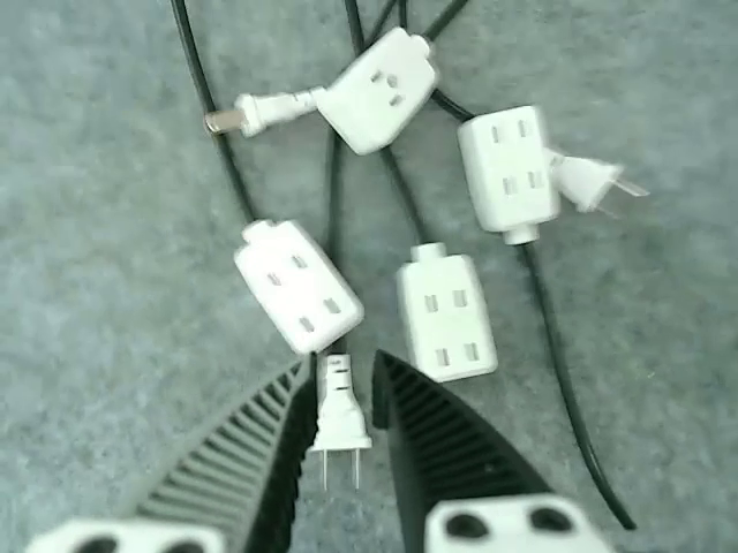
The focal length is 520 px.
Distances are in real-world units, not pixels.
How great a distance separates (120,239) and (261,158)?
6.9cm

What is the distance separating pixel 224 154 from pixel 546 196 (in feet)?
0.46

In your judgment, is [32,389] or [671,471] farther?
[671,471]

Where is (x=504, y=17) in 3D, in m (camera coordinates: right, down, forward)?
(0.067, -0.127, 0.256)

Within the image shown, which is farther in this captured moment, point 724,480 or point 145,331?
point 724,480

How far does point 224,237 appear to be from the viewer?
225 mm

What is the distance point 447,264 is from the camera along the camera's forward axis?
21.5cm

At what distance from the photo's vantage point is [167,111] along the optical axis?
229 mm

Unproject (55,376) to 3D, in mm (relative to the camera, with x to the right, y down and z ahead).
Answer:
(-125, 40, 209)

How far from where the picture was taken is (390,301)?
0.754 feet

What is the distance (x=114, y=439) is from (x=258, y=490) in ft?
0.51

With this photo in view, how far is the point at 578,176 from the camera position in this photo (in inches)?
9.28

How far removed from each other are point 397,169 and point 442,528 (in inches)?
7.23

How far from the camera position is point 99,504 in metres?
0.20

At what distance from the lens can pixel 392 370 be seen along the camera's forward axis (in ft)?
0.40

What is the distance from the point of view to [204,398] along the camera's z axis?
0.706ft

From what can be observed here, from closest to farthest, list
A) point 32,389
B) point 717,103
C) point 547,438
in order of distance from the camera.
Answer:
point 32,389
point 547,438
point 717,103

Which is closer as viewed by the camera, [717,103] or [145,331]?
[145,331]

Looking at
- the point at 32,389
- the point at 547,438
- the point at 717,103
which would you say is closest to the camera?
the point at 32,389

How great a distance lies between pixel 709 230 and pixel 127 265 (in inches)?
10.63

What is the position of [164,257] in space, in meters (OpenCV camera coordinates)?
(-0.086, -0.008, 0.220)

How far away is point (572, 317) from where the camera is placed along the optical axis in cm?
23.9
